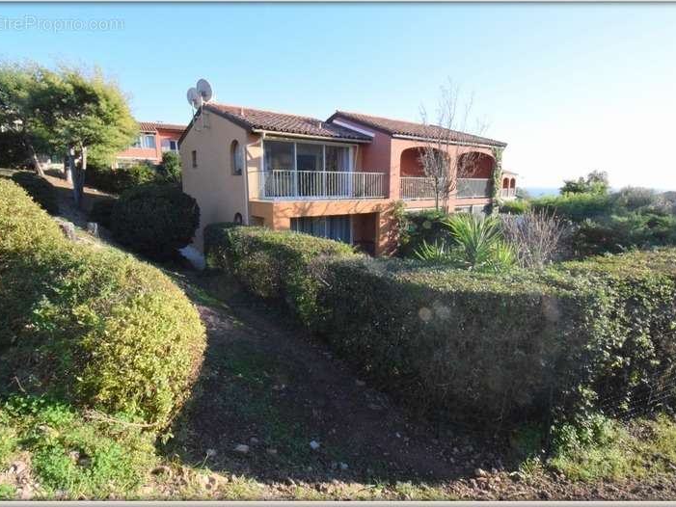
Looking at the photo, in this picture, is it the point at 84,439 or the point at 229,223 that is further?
the point at 229,223

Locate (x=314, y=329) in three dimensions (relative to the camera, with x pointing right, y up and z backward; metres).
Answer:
(-0.37, -1.23, -5.67)

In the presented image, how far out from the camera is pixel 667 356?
4337mm

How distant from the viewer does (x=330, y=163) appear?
1496 cm

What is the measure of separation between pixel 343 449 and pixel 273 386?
1.20 metres

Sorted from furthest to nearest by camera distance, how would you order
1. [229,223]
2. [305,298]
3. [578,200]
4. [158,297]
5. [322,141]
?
[578,200]
[322,141]
[229,223]
[305,298]
[158,297]

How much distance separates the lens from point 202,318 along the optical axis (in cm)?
577

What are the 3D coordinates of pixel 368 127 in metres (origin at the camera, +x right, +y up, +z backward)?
(1.36, 5.51, -15.09)

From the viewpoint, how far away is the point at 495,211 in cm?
1777

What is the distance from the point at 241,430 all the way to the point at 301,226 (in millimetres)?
9743

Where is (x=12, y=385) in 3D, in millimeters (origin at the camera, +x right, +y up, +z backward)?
(-2926, -1181, -3156)

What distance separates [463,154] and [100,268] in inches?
638

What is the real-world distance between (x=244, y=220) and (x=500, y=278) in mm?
9719

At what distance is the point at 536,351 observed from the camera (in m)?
3.45

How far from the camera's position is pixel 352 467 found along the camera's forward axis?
337cm

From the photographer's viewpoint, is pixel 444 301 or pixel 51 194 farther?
pixel 51 194

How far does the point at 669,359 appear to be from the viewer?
4.32m

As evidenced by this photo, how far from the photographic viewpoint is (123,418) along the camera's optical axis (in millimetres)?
2910

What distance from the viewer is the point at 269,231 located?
27.5 ft

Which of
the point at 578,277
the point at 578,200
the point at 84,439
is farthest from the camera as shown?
the point at 578,200

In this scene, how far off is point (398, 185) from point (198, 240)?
29.0 ft

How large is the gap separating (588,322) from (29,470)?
15.8 ft
